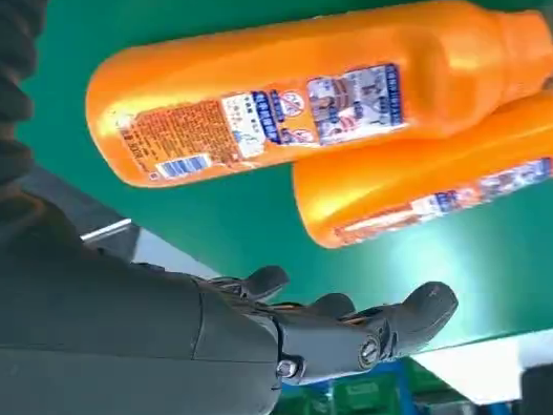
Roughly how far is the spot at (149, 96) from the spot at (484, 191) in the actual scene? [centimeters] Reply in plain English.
The real-world distance between the spot at (149, 96) and the spot at (484, 191) is approximately 23.0 centimetres.

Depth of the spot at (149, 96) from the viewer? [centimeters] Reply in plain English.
Seen from the camera, the spot at (149, 96) lies at a depth of 26.0 centimetres.

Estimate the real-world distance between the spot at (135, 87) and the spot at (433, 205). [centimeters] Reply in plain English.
The straight-line distance between the spot at (135, 87) and the spot at (433, 205) is 21.1 centimetres.

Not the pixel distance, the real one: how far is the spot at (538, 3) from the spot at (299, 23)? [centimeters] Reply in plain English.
The estimated distance from the spot at (299, 23) to the spot at (538, 3) is 14.9 centimetres.

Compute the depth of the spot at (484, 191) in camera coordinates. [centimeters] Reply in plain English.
The spot at (484, 191) is at a depth of 31.1 centimetres.

